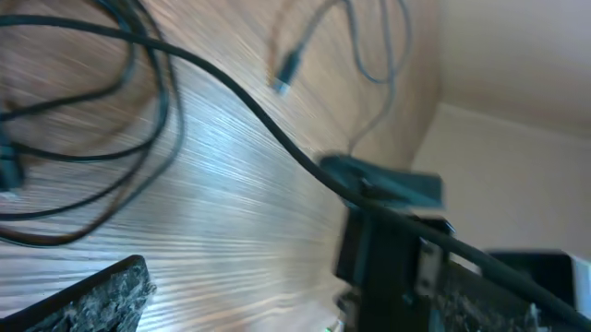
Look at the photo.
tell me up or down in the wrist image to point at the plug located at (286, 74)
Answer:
up
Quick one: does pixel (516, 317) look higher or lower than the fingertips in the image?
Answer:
lower
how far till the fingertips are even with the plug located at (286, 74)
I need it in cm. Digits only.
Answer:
22.3
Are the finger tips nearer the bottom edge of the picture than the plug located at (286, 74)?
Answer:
yes
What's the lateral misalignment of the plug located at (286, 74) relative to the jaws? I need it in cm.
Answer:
left: 0.9
